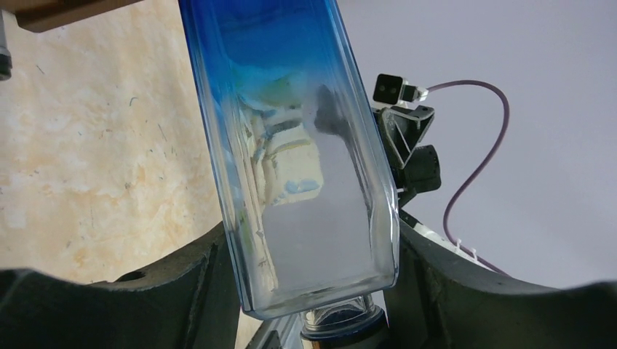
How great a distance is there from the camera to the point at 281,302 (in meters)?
0.10

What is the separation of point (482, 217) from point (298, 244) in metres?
0.79

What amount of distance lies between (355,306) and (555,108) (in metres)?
0.87

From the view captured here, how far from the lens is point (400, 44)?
0.81 meters

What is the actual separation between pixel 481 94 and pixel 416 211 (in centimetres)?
33.4

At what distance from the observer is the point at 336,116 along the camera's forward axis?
0.10 m

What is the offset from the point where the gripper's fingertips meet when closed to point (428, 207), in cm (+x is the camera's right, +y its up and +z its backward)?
(28.6, -6.3, -63.4)

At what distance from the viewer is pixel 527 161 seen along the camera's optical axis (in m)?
0.75

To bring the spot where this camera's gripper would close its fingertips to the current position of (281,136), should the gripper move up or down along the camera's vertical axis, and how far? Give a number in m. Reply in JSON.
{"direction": "up", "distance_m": 0.032}

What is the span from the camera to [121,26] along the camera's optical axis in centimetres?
36.1

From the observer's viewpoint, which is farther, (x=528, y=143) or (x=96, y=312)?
(x=528, y=143)

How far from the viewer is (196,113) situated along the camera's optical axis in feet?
1.65

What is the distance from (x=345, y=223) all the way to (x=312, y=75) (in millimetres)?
51

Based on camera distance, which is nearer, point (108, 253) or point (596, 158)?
point (108, 253)

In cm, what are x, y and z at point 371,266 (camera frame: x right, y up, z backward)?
(1.8, -2.9, -9.9)

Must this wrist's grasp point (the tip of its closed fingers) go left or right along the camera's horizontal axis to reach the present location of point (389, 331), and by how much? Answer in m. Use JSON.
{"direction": "right", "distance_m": 0.029}

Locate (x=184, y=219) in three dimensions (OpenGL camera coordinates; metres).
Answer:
(-0.166, -0.058, -0.402)

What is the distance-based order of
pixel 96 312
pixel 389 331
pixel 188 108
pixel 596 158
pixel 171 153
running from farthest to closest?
pixel 596 158 → pixel 188 108 → pixel 171 153 → pixel 389 331 → pixel 96 312

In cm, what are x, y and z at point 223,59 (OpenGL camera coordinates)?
(-3.0, 3.9, -10.6)

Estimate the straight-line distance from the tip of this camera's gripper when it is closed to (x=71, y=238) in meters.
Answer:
0.21

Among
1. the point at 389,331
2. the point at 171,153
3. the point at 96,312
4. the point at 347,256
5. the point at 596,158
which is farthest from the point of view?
the point at 596,158

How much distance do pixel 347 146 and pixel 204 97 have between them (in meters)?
0.05

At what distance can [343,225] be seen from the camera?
10.0 centimetres

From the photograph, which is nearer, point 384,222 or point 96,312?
point 96,312

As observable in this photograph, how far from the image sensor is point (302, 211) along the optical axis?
100mm

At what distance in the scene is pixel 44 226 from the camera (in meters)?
0.22

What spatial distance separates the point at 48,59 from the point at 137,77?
116 mm
